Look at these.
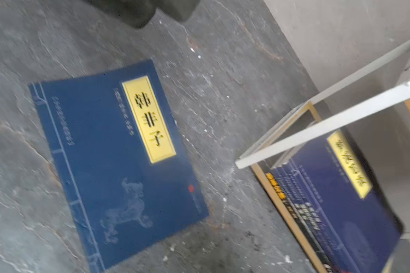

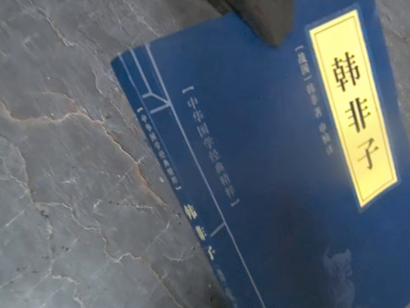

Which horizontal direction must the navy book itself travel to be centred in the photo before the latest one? Right.
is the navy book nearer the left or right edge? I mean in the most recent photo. Right.
